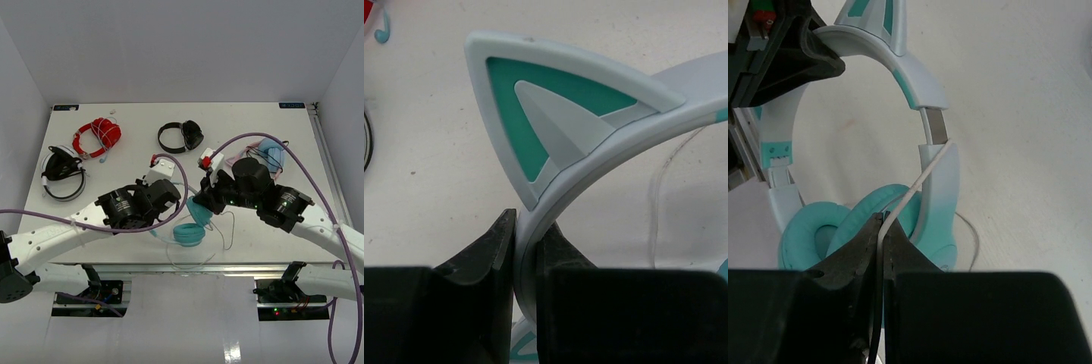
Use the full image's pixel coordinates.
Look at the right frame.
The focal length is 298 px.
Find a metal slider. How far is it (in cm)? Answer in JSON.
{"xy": [935, 125], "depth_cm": 15.3}
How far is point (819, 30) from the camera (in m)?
0.181
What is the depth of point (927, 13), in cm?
43.7
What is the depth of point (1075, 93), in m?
0.382
